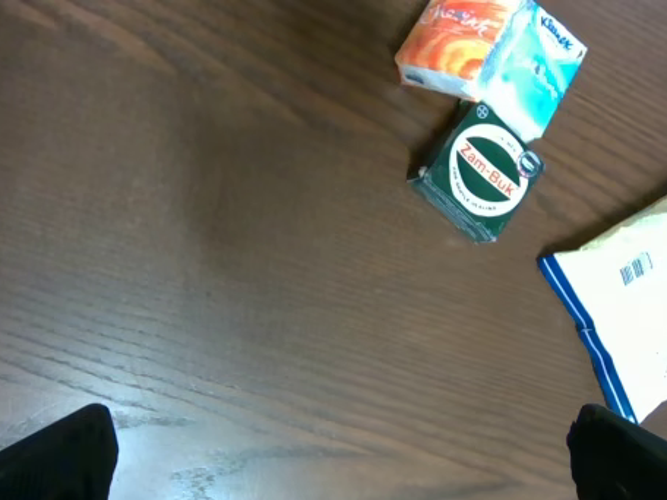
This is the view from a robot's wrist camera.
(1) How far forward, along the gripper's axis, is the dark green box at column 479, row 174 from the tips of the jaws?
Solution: ~20.9 cm
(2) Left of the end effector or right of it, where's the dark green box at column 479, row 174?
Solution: right
